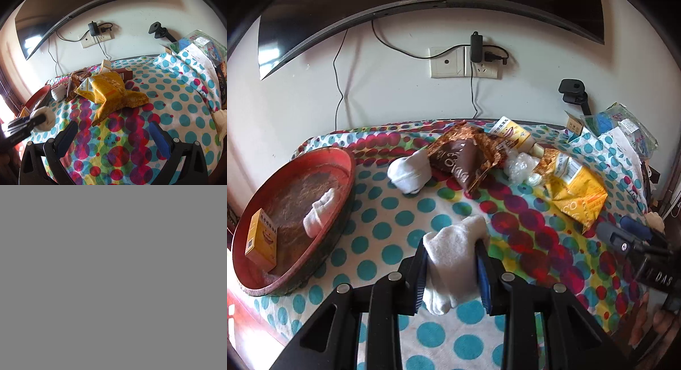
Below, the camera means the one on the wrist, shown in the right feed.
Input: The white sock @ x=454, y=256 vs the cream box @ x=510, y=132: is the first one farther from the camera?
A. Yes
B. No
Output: B. No
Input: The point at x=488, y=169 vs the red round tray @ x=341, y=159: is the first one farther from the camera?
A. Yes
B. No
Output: B. No
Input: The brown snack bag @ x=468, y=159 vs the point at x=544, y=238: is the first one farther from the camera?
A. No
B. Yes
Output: B. Yes
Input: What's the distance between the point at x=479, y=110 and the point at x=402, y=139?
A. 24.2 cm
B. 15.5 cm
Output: A. 24.2 cm
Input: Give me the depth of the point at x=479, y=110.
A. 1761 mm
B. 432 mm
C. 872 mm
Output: B. 432 mm
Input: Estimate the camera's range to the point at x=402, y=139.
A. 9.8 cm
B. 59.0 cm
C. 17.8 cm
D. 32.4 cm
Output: D. 32.4 cm
